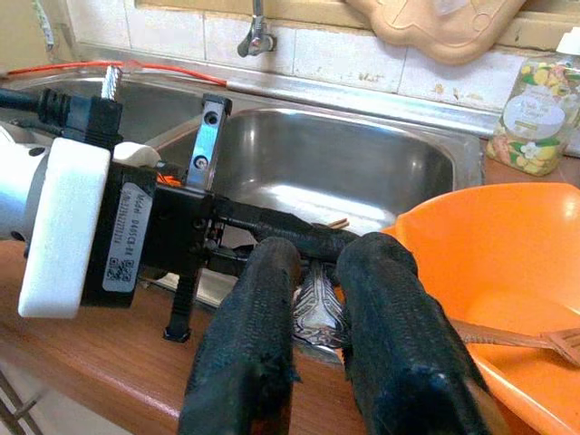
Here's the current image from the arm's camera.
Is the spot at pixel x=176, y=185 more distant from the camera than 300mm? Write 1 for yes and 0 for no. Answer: 0
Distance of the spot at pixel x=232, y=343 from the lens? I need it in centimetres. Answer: Around 6.1cm.
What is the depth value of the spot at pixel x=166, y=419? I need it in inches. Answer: Looks like 7.2in.
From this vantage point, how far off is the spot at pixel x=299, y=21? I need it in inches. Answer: 24.4in or so.
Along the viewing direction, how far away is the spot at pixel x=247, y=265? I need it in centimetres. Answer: 8.7cm or so.
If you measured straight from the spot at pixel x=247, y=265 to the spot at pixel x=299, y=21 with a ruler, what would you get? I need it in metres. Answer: They're about 0.633m apart.
